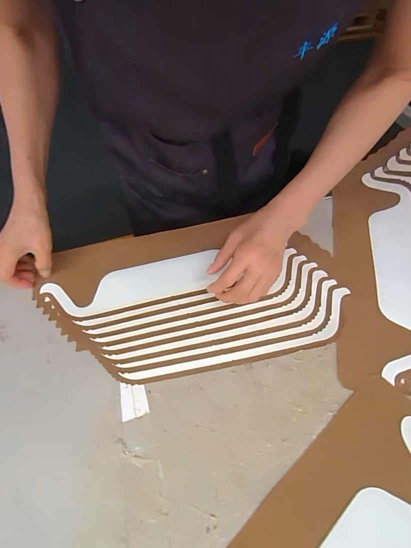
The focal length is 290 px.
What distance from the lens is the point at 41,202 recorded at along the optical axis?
398mm

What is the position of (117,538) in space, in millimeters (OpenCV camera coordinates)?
(-90, 270, 297)

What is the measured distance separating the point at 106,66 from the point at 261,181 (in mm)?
362

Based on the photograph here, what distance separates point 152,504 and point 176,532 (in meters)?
0.035

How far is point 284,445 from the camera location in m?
0.336

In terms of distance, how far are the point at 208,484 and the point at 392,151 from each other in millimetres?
614

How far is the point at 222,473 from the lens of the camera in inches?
12.74

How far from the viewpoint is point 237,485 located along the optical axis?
0.317 metres

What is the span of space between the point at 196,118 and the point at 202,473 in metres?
0.420

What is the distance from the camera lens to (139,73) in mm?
251

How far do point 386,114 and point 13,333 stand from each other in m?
0.565

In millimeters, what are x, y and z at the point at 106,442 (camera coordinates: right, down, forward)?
(-116, 198, 342)

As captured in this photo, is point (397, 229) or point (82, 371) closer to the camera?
point (82, 371)

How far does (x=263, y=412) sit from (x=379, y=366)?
16.3cm

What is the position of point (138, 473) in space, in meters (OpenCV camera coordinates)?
(-0.075, 0.224, 0.325)

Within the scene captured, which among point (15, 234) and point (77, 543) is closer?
point (77, 543)

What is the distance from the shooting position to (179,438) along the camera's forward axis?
34.3 centimetres

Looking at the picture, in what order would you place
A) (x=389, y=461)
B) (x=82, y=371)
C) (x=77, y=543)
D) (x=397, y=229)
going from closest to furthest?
(x=77, y=543), (x=389, y=461), (x=82, y=371), (x=397, y=229)

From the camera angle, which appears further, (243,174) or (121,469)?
(243,174)

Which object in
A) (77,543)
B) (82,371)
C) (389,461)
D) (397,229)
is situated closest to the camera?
(77,543)

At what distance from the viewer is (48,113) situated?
391 millimetres

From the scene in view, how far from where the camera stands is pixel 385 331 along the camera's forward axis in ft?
1.307

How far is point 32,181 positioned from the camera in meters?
0.388
